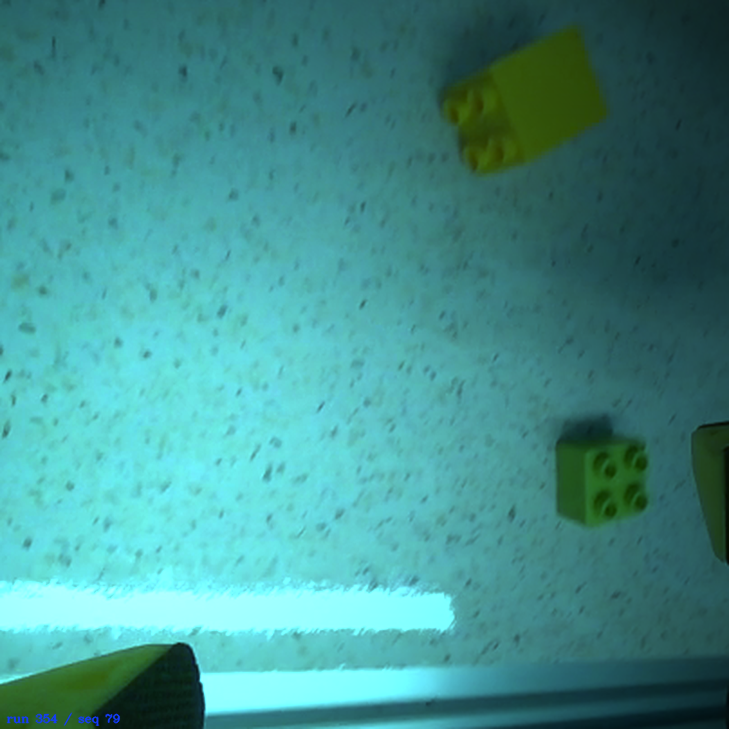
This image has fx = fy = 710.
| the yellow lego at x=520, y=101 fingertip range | 0.187 m |
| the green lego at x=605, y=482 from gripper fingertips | 0.192 m |
